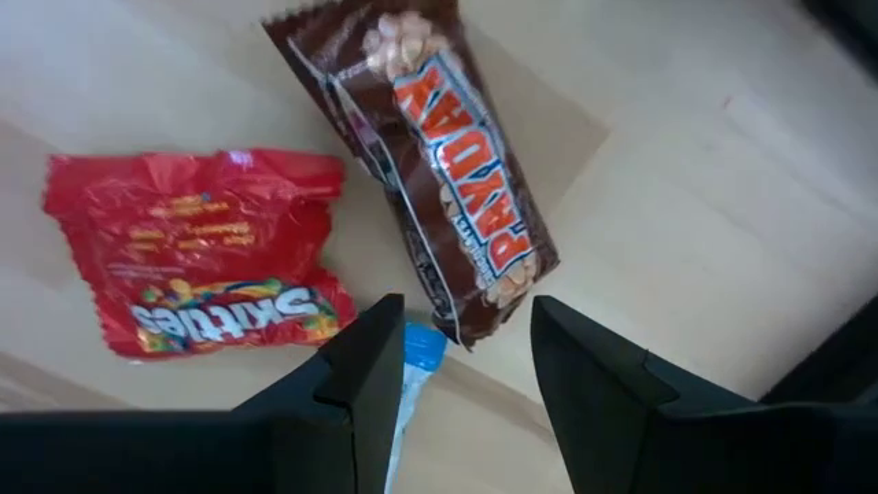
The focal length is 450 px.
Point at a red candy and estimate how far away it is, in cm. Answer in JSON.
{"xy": [196, 231], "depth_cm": 11.8}
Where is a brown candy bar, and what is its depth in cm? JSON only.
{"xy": [376, 52], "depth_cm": 10.0}
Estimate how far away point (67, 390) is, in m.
0.150
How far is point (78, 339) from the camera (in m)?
0.143
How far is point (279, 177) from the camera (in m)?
0.119
